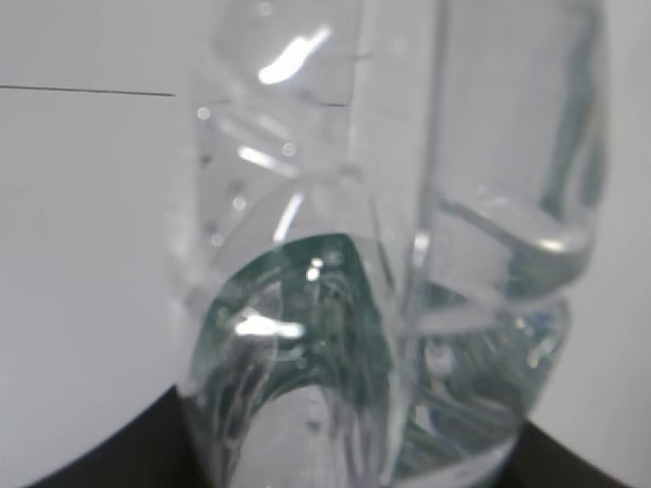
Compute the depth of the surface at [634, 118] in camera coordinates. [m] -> roughly 0.249 m
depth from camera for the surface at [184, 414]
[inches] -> roughly 3.2 in
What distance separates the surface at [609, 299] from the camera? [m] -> roughly 0.261 m
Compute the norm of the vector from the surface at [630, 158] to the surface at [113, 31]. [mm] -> roughly 311 mm
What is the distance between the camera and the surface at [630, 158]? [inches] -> roughly 9.8 in
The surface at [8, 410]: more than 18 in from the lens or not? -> no
